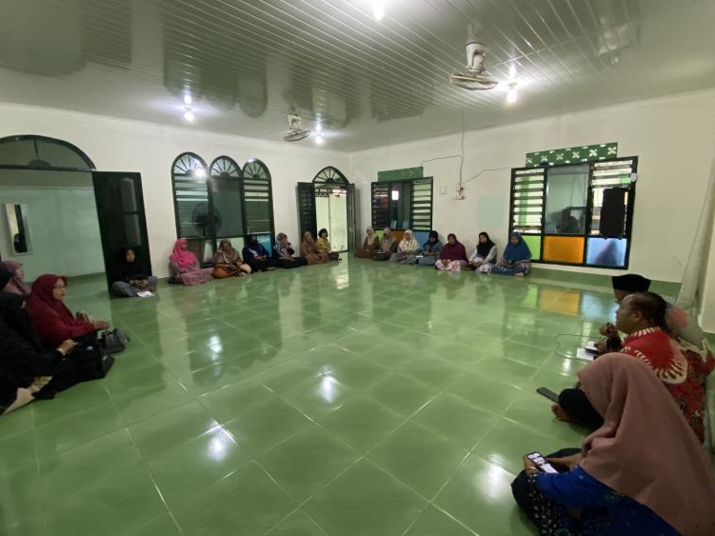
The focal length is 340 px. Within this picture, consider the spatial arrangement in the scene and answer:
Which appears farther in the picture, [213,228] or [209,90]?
[213,228]

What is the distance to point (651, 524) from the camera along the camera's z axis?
1134 millimetres

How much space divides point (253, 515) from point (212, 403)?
1123mm

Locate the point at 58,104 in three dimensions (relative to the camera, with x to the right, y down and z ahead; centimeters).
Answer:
(-459, -252, 519)

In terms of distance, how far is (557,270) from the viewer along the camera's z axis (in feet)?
22.4

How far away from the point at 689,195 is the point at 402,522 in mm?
6731

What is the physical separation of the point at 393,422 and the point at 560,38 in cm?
397

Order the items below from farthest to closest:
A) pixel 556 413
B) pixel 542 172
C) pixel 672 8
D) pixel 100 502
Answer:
pixel 542 172
pixel 672 8
pixel 556 413
pixel 100 502

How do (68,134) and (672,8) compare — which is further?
(68,134)

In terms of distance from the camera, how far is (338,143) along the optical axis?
871 cm

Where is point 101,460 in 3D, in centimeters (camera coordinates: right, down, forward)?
(-150, 113, 204)

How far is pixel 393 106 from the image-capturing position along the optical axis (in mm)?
5608

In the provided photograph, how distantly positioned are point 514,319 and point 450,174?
4.85m

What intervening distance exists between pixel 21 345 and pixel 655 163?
8.35m

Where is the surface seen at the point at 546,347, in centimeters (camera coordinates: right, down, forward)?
(188, 79, 338)

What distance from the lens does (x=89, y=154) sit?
5856 mm

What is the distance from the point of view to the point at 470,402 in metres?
2.52

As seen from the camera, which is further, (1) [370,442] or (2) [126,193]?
(2) [126,193]

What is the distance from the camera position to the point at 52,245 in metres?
7.36

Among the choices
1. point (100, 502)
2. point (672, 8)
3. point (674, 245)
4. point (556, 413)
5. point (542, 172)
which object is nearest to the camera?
point (100, 502)

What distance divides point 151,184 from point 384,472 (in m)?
6.94

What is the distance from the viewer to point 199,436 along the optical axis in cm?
222

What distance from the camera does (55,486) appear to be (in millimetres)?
1857
